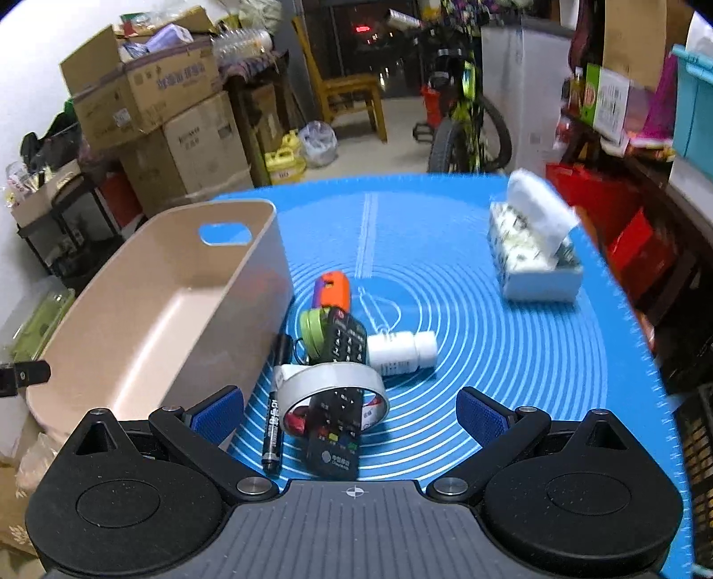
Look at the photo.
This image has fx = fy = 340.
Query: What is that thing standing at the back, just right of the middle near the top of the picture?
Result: It is a bicycle with a chunky black tyre and some bright yellow-green parts.
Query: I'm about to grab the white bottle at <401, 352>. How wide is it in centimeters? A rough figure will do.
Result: Approx. 4 centimeters
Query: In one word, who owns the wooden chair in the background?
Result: Unknown
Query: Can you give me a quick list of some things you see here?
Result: Remote, bottle, tape, tissues, bin, bicycle, cardboard boxes
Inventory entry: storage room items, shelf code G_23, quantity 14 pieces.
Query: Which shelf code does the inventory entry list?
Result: G_23
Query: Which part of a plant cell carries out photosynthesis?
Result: The chloroplast
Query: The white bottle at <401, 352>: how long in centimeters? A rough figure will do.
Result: Approx. 6 centimeters
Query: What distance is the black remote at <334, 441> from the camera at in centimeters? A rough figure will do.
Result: Approx. 23 centimeters
